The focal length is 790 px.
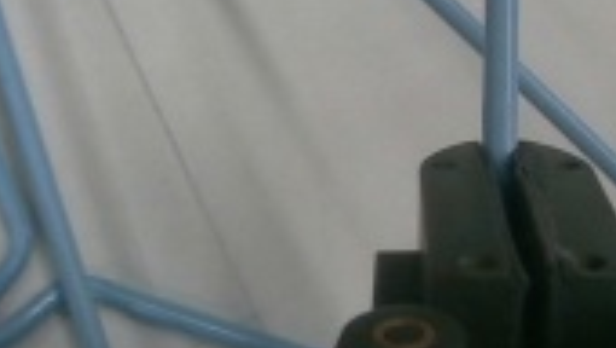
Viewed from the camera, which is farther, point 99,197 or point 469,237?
point 99,197

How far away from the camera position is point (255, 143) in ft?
0.56

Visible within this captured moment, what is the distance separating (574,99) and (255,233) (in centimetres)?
8.3

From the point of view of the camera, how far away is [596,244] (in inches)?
3.06

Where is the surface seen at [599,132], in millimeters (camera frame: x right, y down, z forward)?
(72, -10, 185)

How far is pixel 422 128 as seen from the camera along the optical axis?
0.585 ft

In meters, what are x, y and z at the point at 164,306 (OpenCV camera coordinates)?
(-0.027, 0.026, 0.161)

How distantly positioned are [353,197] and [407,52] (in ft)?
0.12

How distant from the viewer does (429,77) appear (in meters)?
0.18

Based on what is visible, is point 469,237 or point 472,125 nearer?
point 469,237

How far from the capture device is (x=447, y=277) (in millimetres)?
76

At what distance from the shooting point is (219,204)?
16.9 centimetres

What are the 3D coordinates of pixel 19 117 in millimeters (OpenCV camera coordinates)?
(-56, -11, 166)

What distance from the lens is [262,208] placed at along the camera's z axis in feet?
0.56

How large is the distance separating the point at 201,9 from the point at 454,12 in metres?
0.06

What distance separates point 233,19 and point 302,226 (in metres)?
0.05

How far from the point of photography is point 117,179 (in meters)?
0.17

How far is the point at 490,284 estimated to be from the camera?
2.95 inches
